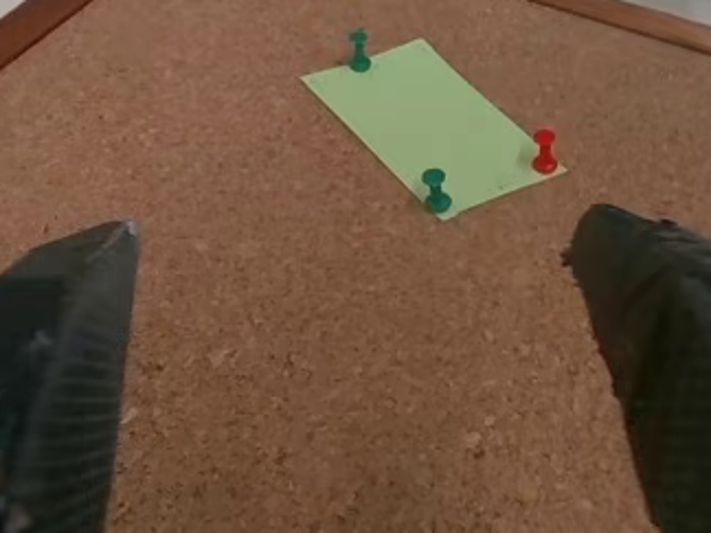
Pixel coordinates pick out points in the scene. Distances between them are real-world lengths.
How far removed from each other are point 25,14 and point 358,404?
18.7 centimetres

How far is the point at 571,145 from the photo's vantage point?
0.912 ft

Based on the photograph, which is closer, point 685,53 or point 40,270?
point 40,270

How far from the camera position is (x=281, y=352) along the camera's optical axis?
21.0cm

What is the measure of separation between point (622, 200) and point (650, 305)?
0.184 m

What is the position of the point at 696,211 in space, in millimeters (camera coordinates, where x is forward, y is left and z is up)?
(263, -101, 17)

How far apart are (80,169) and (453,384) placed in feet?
0.396

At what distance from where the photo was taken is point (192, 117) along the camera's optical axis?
0.264m

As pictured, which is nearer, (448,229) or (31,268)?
(31,268)

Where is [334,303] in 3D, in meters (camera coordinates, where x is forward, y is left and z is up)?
(0.222, 0.006, -0.009)

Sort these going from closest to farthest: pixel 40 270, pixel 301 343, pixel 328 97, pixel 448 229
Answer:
pixel 40 270, pixel 301 343, pixel 448 229, pixel 328 97

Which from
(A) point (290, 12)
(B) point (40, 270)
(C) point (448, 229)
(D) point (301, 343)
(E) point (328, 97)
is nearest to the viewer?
(B) point (40, 270)

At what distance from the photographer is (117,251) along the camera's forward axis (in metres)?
0.098

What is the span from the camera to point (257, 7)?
31.1 centimetres

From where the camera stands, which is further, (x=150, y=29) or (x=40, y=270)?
(x=150, y=29)

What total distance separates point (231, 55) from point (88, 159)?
0.227ft

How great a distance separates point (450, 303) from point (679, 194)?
0.090 meters

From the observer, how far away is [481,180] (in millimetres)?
260

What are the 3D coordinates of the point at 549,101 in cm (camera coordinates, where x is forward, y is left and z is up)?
(29.3, -6.5, 5.6)

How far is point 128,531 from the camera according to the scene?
0.579 ft

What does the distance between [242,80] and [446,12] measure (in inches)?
3.63

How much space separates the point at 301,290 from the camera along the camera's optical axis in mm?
223

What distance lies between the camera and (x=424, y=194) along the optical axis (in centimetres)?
25.3
